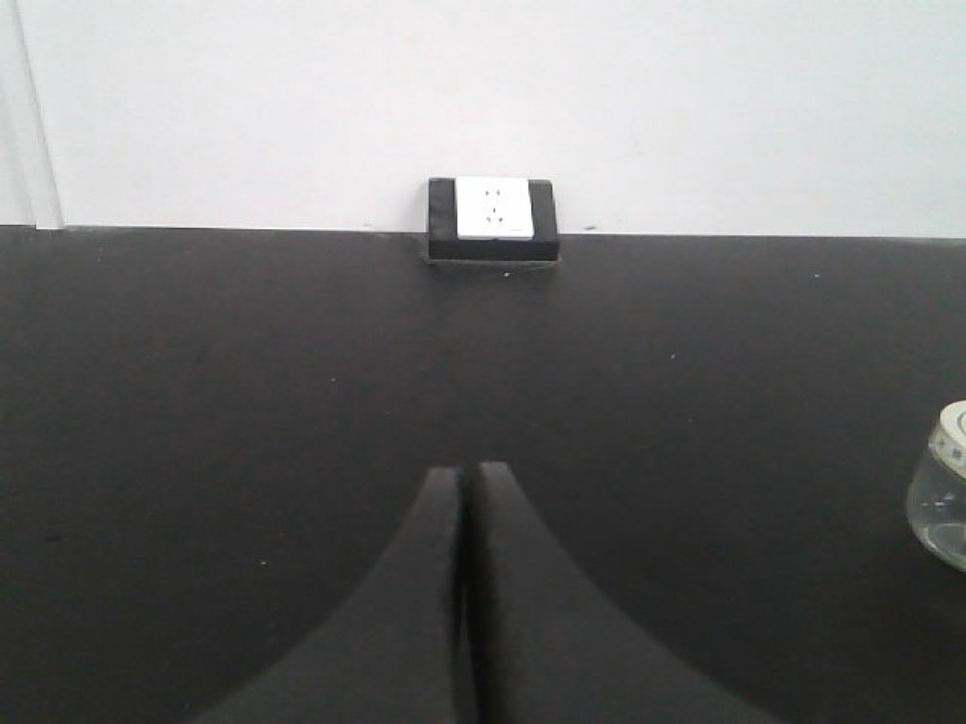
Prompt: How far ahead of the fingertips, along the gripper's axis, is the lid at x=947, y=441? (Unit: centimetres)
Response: Around 26.2 centimetres

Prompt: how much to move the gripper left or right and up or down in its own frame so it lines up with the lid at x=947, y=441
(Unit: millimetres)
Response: 274 millimetres to the right, 142 millimetres down

